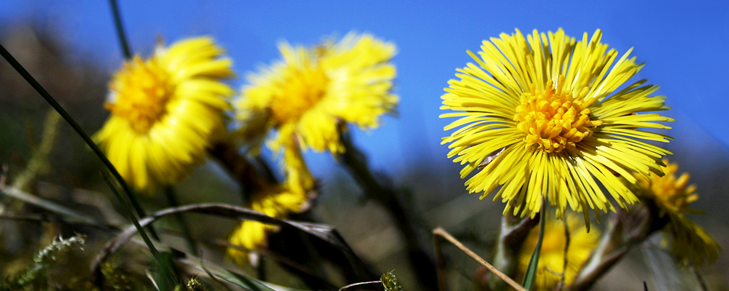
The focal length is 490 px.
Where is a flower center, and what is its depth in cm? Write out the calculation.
Pixel: (555, 117)
Edges: (514, 117), (601, 121)
Apparent size = √((601 − 514)² + (121 − 117)²) = 87 px
True size ≈ 1.0 cm
Depth = focal length × true size ÷ apparent size = 490 × 1.0 ÷ 87 = 5.6 cm
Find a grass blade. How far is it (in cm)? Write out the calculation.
Pixel: (141, 232)
Edges: (99, 171), (175, 284)
Apparent size = √((175 − 99)² + (284 − 171)²) = 136 px
True size ≈ 1.5 cm
Depth = focal length × true size ÷ apparent size = 490 × 1.5 ÷ 136 = 5.4 cm
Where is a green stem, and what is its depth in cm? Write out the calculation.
Pixel: (181, 219)
Edges: (167, 186), (196, 254)
Apparent size = √((196 − 167)² + (254 − 186)²) = 74 px
True size ≈ 1.4 cm
Depth = focal length × true size ÷ apparent size = 490 × 1.4 ÷ 74 = 9.3 cm
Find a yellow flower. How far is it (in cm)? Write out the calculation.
Pixel: (552, 123)
Edges: (443, 103), (666, 140)
Apparent size = √((666 − 443)² + (140 − 103)²) = 226 px
True size ≈ 2.7 cm
Depth = focal length × true size ÷ apparent size = 490 × 2.7 ÷ 226 = 5.9 cm
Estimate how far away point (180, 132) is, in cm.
8.8
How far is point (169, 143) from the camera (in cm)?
8.9
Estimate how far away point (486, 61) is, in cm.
6.1
